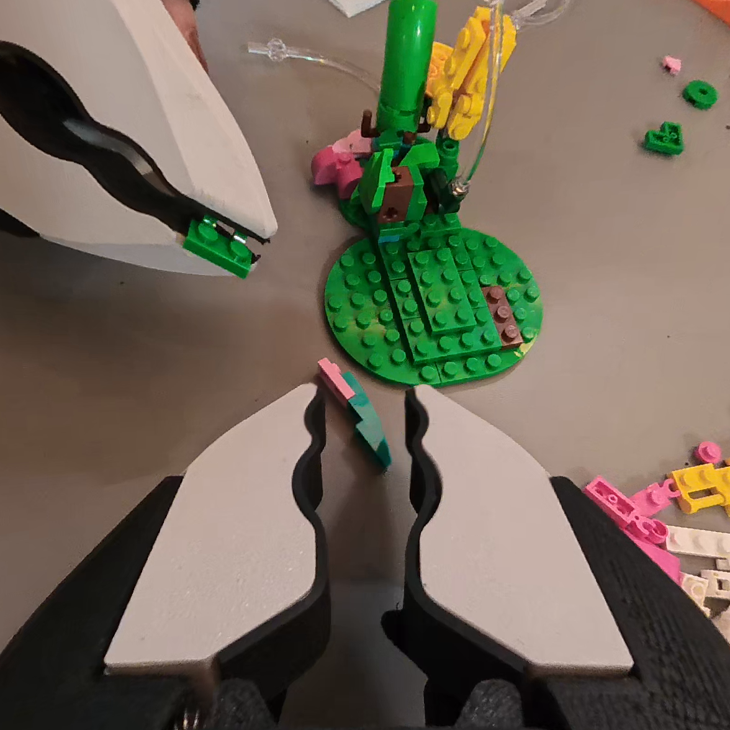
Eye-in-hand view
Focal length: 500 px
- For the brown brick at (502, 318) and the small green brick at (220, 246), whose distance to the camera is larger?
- the brown brick
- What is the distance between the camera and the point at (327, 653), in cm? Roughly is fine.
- ~13 cm
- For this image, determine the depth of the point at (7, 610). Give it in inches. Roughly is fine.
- ~5 in
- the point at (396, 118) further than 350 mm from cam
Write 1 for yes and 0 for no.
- 0
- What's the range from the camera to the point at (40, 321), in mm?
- ~164 mm
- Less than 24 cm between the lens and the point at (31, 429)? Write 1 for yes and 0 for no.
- 1
